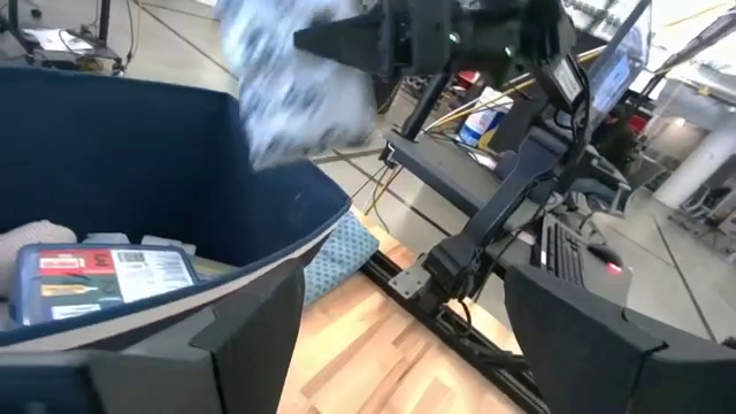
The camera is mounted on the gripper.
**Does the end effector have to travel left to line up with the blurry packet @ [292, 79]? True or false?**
true

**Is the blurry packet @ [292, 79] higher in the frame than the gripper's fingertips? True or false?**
true

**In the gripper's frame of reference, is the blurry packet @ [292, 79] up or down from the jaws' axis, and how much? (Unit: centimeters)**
up by 5.3 cm

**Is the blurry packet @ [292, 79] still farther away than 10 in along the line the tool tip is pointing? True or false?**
false

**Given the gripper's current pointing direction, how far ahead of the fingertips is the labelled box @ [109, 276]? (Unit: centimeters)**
27.5 cm

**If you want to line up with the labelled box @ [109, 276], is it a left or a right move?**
left

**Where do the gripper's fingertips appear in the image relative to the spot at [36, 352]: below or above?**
above

